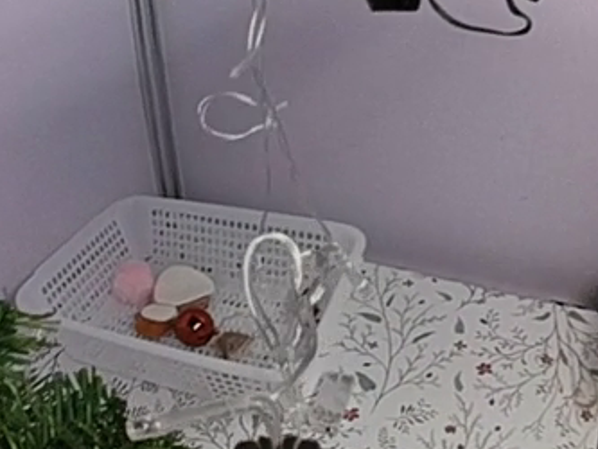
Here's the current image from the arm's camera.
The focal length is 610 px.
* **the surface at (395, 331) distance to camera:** 0.728 meters
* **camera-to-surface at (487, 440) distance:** 0.575 meters
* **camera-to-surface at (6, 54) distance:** 0.680 meters
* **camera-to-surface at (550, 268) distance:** 0.802 meters
